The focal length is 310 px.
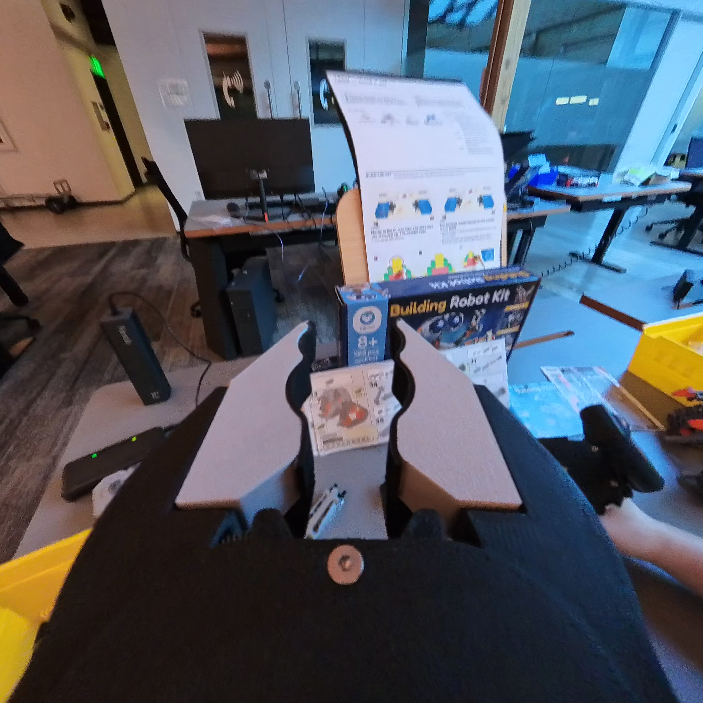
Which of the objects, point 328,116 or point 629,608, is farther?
point 328,116

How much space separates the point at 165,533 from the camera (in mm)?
59

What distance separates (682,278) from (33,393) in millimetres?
2815

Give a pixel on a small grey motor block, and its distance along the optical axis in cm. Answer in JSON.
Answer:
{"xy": [325, 507], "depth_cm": 39.5}

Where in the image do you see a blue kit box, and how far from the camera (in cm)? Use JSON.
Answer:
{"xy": [444, 313], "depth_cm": 46.6}

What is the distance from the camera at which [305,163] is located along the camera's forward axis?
1509 mm

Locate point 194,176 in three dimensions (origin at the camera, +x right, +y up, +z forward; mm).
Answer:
(-1915, 2147, 3771)

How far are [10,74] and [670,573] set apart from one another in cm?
726.8

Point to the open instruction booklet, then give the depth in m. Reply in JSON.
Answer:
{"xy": [345, 408], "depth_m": 0.481}

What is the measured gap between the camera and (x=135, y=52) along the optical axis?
10.113ft

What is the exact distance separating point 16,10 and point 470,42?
557.9 centimetres

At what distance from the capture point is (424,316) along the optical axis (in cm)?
46.1

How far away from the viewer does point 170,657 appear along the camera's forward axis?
42 mm

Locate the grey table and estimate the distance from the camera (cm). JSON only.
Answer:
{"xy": [345, 479], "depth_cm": 44.8}

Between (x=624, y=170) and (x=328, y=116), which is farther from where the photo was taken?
(x=328, y=116)

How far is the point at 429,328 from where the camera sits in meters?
0.475

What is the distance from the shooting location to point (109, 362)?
1854 millimetres

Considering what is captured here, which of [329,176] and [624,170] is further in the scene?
[329,176]

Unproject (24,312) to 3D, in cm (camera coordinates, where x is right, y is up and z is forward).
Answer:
(-248.8, 30.1, 236.6)

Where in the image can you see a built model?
[698,420]

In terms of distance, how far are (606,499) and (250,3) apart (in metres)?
4.865

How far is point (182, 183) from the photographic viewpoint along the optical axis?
3.766m
